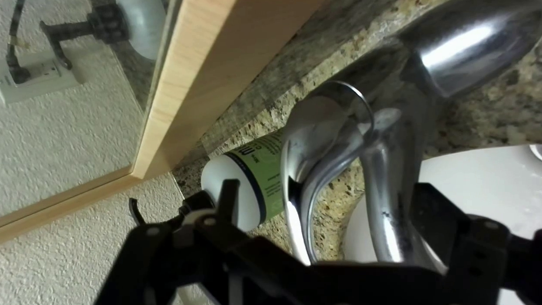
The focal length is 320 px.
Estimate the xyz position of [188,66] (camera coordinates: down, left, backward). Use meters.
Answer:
(-0.039, 0.038, -0.146)

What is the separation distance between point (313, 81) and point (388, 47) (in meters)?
0.103

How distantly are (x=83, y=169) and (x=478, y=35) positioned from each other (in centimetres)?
56.8

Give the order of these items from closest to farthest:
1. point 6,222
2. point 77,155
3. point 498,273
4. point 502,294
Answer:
point 498,273 < point 502,294 < point 6,222 < point 77,155

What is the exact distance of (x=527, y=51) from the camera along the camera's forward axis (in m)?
0.162

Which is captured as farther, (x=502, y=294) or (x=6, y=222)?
(x=6, y=222)

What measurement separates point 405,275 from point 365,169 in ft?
0.330

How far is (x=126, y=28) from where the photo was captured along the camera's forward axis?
248 millimetres

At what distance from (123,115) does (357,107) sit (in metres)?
0.518

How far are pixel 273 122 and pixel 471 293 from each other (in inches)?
12.07

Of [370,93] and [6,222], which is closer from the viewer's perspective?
[370,93]

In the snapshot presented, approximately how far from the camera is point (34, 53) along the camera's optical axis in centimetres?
53.5

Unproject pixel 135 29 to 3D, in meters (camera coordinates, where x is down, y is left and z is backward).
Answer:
(-0.095, 0.106, -0.248)

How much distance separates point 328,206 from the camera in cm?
35.2

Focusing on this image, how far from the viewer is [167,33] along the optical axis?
5.17 inches

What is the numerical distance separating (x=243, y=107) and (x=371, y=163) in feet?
0.500

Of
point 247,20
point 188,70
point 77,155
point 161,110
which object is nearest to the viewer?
point 247,20

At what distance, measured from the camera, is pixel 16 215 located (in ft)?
1.294

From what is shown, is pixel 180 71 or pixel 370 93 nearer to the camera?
pixel 180 71

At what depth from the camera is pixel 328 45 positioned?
0.229 meters

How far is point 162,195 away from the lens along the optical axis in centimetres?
57.5

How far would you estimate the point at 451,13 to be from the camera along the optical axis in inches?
6.61

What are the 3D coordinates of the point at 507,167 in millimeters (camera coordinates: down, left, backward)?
(10, -150, -203)
